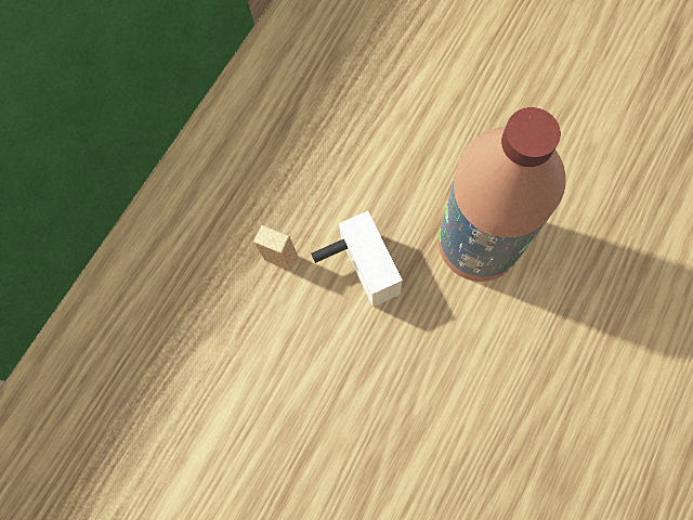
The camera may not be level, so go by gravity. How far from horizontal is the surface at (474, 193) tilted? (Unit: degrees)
61°
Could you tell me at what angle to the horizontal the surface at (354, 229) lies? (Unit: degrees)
0°
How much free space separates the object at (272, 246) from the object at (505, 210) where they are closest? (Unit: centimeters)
11.8 cm
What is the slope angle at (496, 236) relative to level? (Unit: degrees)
90°
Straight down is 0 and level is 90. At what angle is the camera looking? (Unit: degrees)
16°
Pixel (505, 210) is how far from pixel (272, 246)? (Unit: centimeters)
18.4 cm
